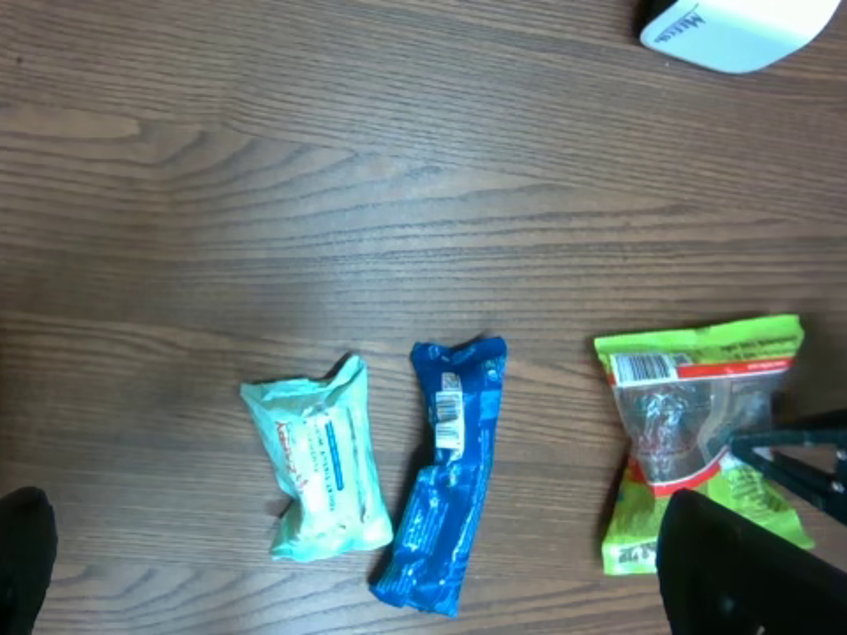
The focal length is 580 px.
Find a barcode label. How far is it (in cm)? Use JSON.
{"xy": [641, 369], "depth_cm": 39.2}
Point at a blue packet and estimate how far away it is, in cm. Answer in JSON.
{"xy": [457, 371], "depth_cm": 36.4}
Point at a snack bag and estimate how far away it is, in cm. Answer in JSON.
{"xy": [307, 411], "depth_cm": 34.1}
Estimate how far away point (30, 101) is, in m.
0.330
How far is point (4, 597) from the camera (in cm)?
8.6
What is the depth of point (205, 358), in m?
0.363
